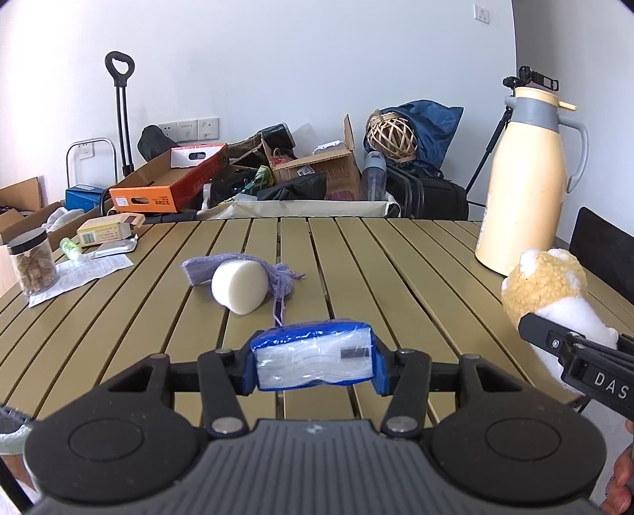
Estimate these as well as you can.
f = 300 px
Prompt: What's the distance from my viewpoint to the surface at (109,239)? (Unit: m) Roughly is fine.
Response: around 0.51 m

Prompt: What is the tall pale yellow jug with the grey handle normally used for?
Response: It is normally used for keeping drinks hot or cold and pouring them.

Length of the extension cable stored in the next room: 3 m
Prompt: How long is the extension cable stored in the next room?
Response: The extension cable is 3 m long.

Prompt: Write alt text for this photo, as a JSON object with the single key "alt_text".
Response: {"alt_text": "A slatted table with a pale yellow jug, a plush toy and a white object with a purple cloth, and cluttered boxes against a white wall behind it."}

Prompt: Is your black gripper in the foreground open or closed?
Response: It is open, with its jaws apart on either side of a packet.

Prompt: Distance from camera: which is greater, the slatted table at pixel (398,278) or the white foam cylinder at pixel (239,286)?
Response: the slatted table

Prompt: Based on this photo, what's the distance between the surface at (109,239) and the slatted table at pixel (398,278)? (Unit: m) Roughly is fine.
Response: around 0.56 m

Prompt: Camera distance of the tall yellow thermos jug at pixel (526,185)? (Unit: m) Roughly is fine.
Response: around 0.36 m

